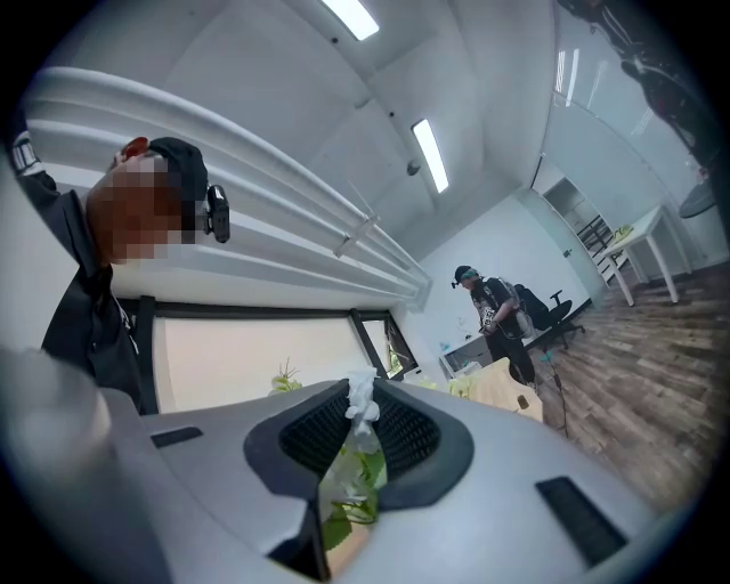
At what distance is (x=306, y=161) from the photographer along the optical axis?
59.04 inches

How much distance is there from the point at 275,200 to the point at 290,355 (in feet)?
3.154

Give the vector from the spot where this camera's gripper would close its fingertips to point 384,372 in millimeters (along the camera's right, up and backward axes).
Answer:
(207, -732, -1509)

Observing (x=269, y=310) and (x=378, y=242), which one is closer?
(x=269, y=310)

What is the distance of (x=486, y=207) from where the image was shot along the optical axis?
257.1 centimetres

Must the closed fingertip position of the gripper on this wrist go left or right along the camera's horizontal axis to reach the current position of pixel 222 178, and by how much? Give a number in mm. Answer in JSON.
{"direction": "left", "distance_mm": 562}

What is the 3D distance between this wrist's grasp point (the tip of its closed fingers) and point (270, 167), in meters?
0.824

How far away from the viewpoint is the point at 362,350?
5.671 feet

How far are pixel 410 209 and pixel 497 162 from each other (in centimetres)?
199.3

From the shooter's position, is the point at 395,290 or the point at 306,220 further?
the point at 395,290

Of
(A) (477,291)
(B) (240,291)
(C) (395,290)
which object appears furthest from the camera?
(C) (395,290)

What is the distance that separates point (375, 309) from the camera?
2307mm

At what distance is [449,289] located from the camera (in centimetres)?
289.4

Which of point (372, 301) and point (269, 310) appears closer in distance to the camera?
point (269, 310)

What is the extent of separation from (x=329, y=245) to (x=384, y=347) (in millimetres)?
1645

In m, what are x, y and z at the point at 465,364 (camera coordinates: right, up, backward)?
(1.589, -1.117, -2.369)

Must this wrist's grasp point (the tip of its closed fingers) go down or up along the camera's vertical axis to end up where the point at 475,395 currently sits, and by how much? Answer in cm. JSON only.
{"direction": "down", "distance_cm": 51.7}

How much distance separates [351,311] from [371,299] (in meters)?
0.247

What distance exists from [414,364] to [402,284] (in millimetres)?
1173

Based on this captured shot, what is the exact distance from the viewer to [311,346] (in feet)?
4.231

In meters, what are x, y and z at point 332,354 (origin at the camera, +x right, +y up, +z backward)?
(-0.274, -0.518, -1.406)

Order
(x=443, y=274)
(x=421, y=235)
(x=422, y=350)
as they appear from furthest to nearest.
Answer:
(x=421, y=235) > (x=443, y=274) > (x=422, y=350)

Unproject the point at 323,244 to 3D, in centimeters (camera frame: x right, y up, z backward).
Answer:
(-27.5, 32.5, -110.5)

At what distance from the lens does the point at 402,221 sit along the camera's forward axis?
308.9cm

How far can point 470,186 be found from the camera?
8.951 ft

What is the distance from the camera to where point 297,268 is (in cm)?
114.3

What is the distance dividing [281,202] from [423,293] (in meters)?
2.953
